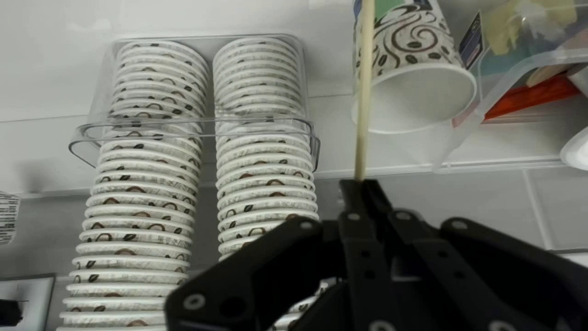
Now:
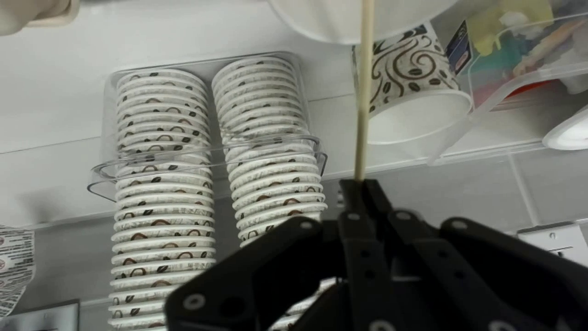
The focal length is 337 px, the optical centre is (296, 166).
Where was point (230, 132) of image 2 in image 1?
[223, 108]
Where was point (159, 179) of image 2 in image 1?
[141, 146]
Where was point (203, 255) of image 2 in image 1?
[177, 231]
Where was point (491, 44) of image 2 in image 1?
[506, 41]
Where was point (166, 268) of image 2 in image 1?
[134, 237]
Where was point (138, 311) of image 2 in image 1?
[96, 277]
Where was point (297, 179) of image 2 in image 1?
[285, 161]
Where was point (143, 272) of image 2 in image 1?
[109, 238]
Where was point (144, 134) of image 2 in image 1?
[134, 100]
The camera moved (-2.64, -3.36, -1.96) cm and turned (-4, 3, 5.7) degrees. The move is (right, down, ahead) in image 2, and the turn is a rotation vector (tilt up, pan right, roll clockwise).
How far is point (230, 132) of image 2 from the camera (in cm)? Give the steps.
Same point in image 1: (223, 108)
Lens distortion: small
With the camera's turn undone = (223, 108) rotated by (4, -3, -5.7) degrees = (196, 91)
Parallax in y = 91 - 132 = -41 px
Pixels from centre = 91 - 166 = -75 px
Depth = (focal length * move down - pixels from centre * move ahead) / parallax = (337 * (-3.36) - (-75) * (-1.96)) / (-41) = (-1132.32 - 147) / (-41) = -1279.32 / (-41) = 31.2 cm
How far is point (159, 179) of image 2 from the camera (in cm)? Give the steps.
Same point in image 1: (141, 146)
Lens distortion: small
With the camera's turn undone = (141, 146) rotated by (4, -3, -5.7) degrees = (116, 138)
Parallax in x = 116 - 159 = -43 px
Pixels from centre = 116 - 296 = -180 px
Depth = (focal length * move right - pixels from centre * move ahead) / parallax = (337 * (-2.64) - (-180) * (-1.96)) / (-43) = (-889.68 - 352.8) / (-43) = -1242.48 / (-43) = 28.9 cm
